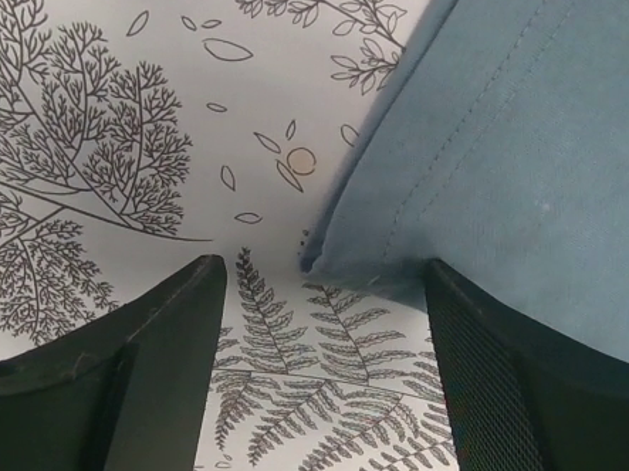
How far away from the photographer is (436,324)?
135mm

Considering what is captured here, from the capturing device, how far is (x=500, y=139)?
0.133m

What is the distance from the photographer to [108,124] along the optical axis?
0.137 meters

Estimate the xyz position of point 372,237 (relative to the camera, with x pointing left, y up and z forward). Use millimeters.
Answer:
(-15, 0, 148)

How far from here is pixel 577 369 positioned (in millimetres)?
77

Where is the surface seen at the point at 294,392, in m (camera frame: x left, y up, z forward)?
(0.006, -0.048, 0.175)

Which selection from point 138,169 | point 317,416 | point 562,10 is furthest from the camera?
point 317,416

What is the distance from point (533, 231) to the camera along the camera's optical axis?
0.145m

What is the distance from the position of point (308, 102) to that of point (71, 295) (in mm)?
89

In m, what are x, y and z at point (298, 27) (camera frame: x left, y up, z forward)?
(0.003, 0.047, 0.123)

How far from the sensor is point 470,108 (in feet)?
0.427

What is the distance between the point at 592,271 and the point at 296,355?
87mm

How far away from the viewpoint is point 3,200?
148 mm

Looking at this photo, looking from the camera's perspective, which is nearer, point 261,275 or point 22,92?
point 22,92

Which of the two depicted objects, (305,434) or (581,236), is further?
(305,434)

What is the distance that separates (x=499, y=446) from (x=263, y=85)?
0.296 ft

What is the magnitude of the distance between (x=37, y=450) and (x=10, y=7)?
106mm

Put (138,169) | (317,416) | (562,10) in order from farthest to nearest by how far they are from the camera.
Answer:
(317,416) → (138,169) → (562,10)

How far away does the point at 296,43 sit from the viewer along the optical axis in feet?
0.410

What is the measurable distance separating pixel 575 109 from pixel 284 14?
0.072 meters

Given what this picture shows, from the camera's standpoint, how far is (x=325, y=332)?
0.164 meters

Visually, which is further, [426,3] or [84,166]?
[84,166]

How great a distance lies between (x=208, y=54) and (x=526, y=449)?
0.103m
